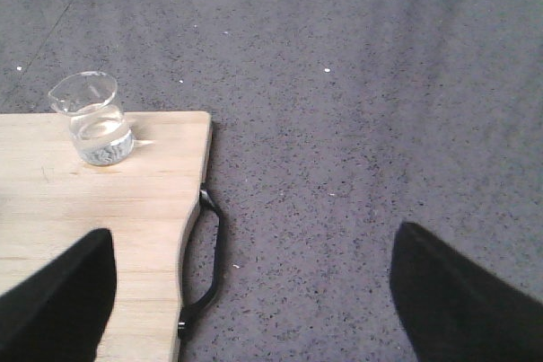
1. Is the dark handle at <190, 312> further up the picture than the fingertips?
no
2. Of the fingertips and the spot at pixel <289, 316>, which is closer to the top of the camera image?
the fingertips
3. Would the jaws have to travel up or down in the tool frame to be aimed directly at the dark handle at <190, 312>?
down
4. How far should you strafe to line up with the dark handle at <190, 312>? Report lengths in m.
left 0.041 meters
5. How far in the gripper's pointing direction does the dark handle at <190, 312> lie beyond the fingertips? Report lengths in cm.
about 11.7 centimeters
